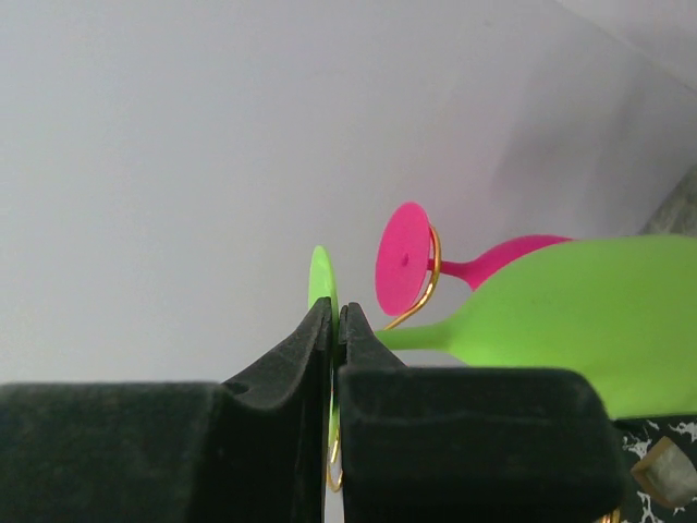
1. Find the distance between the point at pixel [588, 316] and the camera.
About 15.8 cm from the camera.
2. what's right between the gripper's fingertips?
The round base of the green goblet is between the fingertips.
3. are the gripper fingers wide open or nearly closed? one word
closed
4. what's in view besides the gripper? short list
green goblet, pink goblet, gold wire, tan object on a dark patterned surface
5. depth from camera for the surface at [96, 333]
Maybe 40.7 cm.
